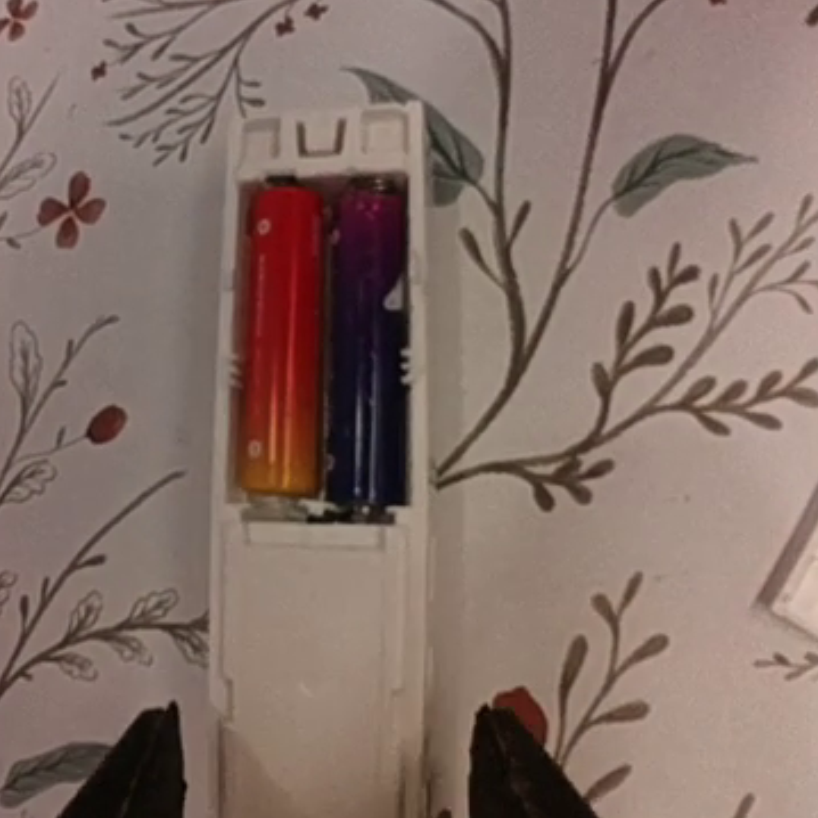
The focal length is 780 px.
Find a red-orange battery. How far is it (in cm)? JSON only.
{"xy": [279, 434], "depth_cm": 10.2}
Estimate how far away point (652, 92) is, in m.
0.121
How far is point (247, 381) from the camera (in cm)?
10.5
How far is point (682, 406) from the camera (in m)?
0.112
